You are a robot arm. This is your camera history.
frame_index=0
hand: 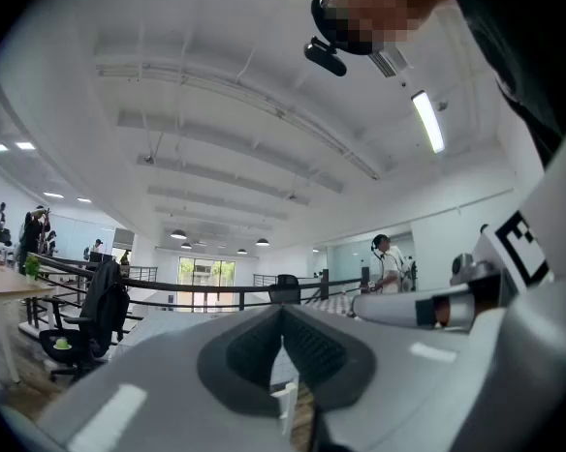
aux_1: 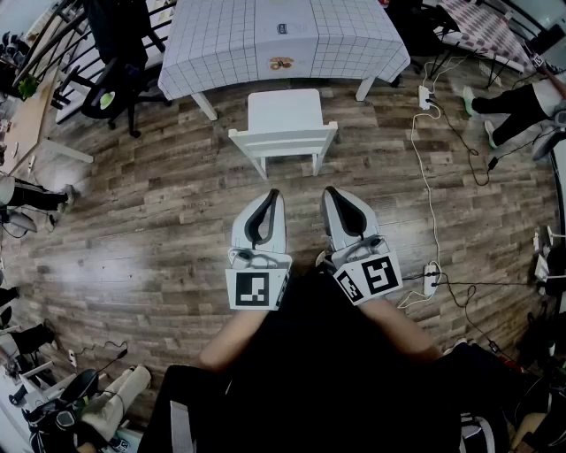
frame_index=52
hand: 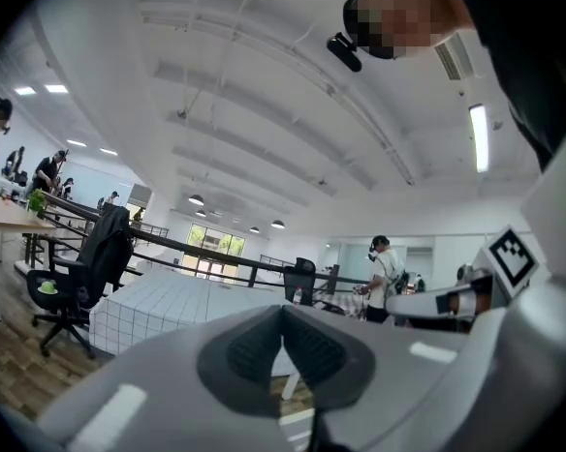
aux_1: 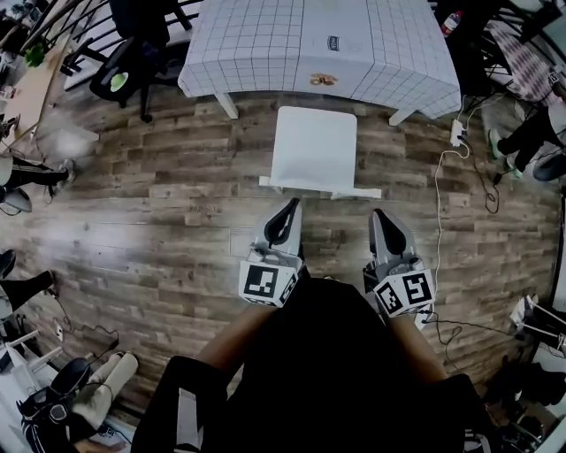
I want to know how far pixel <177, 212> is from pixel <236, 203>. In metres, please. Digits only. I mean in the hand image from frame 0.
2.26
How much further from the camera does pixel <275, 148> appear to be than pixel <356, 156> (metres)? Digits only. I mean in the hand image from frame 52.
0.46
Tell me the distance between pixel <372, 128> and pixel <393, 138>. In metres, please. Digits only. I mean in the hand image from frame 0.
0.53
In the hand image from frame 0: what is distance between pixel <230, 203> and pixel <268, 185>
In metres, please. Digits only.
1.53
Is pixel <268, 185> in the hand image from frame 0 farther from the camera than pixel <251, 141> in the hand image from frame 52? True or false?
True.
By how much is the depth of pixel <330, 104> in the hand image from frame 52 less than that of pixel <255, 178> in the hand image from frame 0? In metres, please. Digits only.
1.95
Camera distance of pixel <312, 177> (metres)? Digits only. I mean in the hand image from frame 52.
4.33
